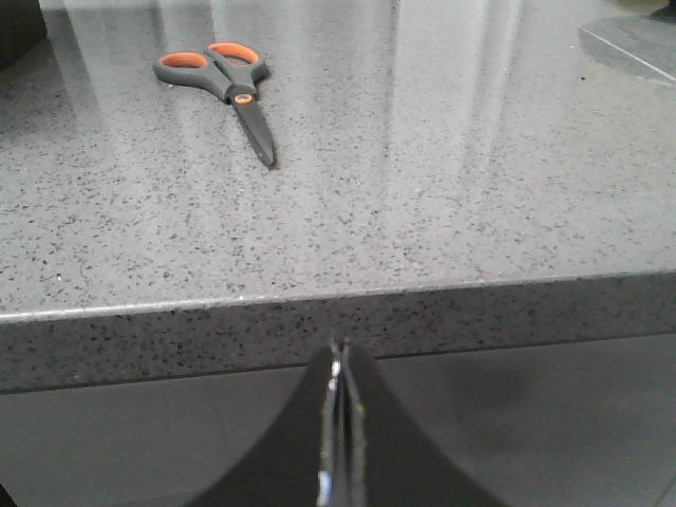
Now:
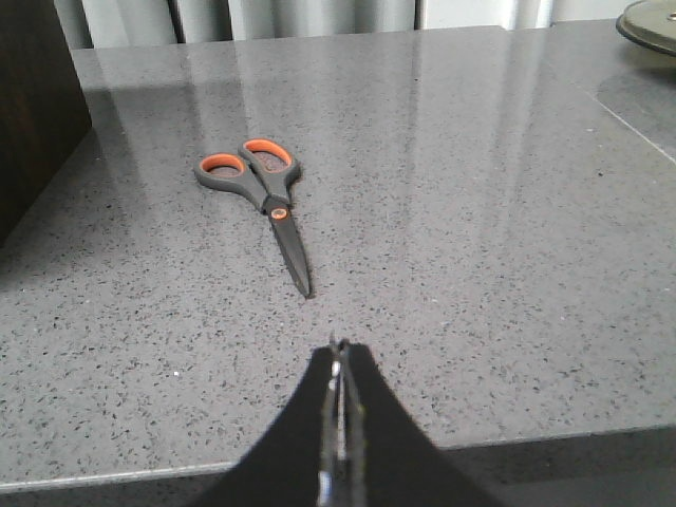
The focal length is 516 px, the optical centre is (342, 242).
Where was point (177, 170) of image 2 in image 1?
[136, 69]
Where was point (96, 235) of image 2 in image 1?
[41, 117]
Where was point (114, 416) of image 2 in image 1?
[45, 262]
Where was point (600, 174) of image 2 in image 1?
[583, 79]
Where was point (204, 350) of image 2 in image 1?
[153, 209]
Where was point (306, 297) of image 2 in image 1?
[270, 168]
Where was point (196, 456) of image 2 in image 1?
[137, 295]
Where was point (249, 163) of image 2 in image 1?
[214, 60]
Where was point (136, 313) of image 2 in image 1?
[79, 179]
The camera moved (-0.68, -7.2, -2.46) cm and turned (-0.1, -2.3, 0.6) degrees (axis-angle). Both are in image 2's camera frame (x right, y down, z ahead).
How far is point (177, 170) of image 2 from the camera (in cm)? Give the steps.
Same point in image 1: (136, 69)
Lens distortion: small
Corrected for the turn = (136, 69) rotated by (0.1, 2.3, -0.6) degrees = (158, 73)
Shift in y = 73 - 170 = -97 px
Pixels from centre = 73 - 242 = -169 px
Depth = (focal length * move down - pixels from centre * move ahead) / shift = (516 * (-7.2) - (-169) * (-2.46)) / (-97) = (-3715.2 - 415.74) / (-97) = -4130.94 / (-97) = 42.6 cm
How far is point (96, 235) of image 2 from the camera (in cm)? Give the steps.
Same point in image 1: (41, 117)
Lens distortion: small
Corrected for the turn = (41, 117) rotated by (0.1, 2.3, -0.6) degrees = (67, 122)
Shift in y = 122 - 235 = -113 px
Pixels from centre = 122 - 242 = -120 px
Depth = (focal length * move down - pixels from centre * move ahead) / shift = (516 * (-7.2) - (-120) * (-2.46)) / (-113) = (-3715.2 - 295.2) / (-113) = -4010.4 / (-113) = 35.5 cm
